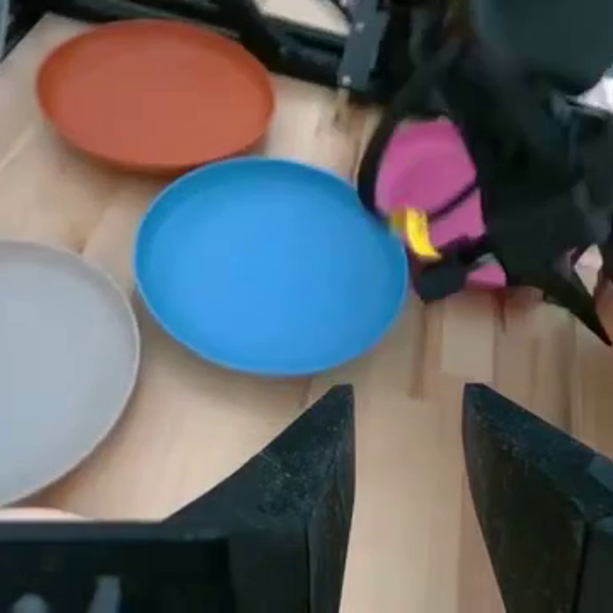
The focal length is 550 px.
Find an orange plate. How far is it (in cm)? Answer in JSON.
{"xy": [155, 96], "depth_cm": 49.6}
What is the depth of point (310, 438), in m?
0.08
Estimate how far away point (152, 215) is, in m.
0.40
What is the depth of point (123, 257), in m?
0.41
